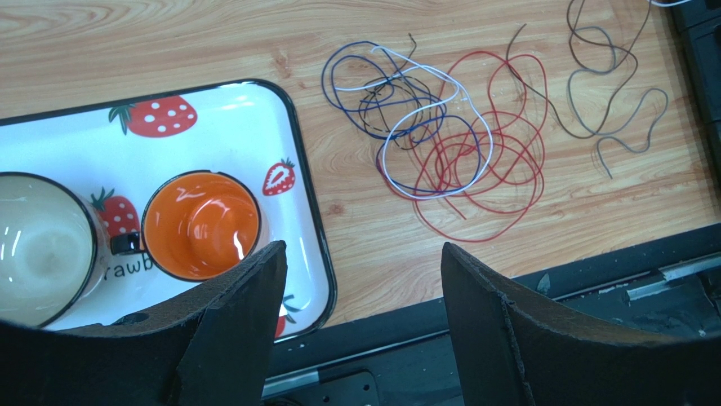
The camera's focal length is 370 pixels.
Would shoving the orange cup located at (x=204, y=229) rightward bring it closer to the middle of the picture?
Yes
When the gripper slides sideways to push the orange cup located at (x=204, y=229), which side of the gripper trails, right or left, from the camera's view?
Right
